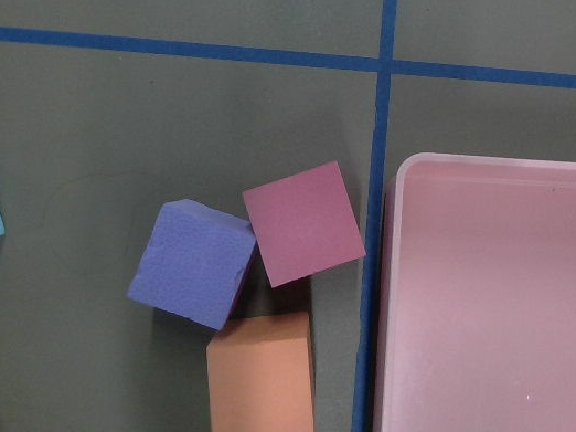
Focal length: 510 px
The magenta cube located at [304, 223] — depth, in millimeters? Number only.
293
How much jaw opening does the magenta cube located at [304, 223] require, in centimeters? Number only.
6
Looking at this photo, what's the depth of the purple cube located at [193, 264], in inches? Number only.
12
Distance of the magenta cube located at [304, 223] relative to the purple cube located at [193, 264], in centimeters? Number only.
7
